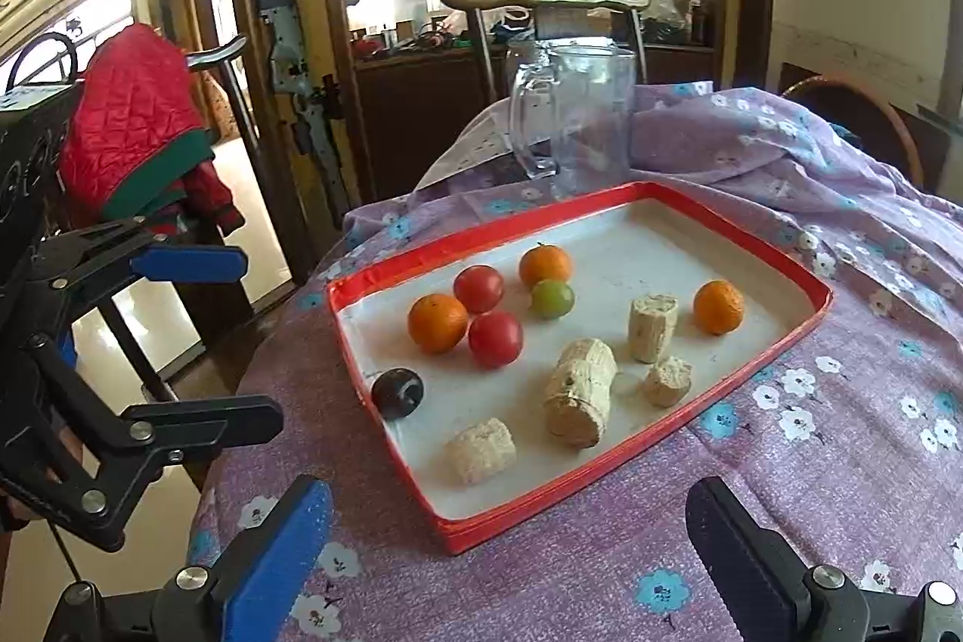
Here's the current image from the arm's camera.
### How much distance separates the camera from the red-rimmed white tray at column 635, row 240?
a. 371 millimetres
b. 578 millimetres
a.

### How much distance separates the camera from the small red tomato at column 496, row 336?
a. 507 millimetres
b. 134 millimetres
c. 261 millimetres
c.

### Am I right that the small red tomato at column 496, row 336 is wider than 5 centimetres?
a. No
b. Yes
a.

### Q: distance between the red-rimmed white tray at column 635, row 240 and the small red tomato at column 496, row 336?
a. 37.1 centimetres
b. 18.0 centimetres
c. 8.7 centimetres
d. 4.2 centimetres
b.

